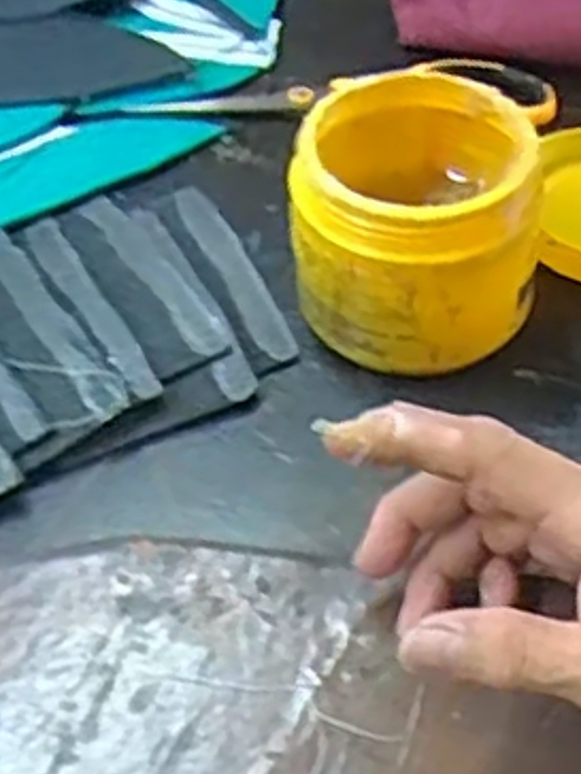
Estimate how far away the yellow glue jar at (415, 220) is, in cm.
48.4
